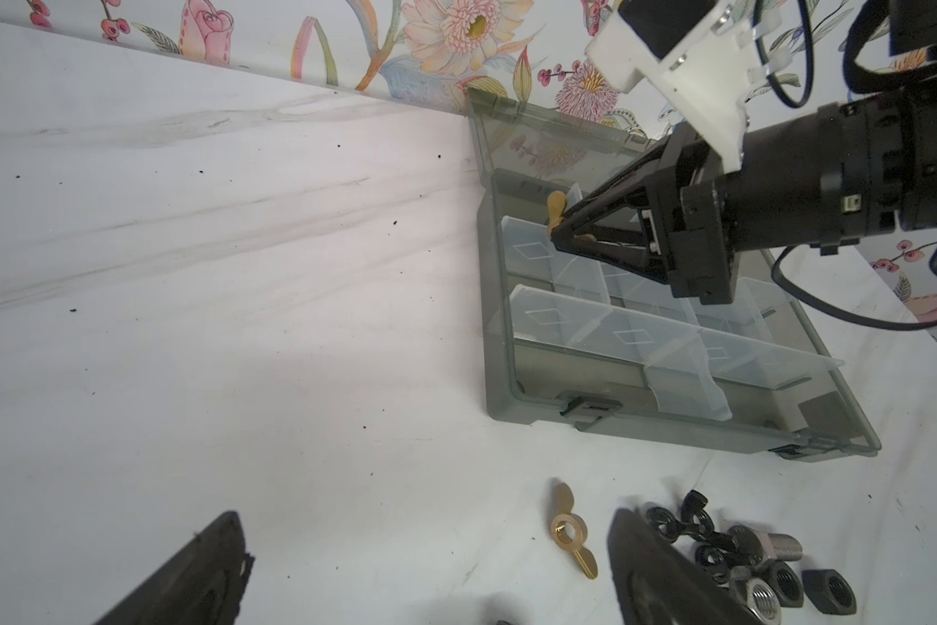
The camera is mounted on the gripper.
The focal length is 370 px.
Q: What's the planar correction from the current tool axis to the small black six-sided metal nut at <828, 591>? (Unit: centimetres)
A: 25.5 centimetres to the right and 16.1 centimetres down
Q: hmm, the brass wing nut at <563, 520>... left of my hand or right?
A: Right
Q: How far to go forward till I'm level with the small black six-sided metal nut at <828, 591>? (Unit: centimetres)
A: Approx. 7.5 centimetres
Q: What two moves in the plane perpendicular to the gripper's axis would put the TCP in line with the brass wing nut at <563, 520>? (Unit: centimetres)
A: 8.1 centimetres to the right and 11.2 centimetres down
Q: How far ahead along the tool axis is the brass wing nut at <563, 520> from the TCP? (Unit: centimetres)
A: Approx. 8.6 centimetres
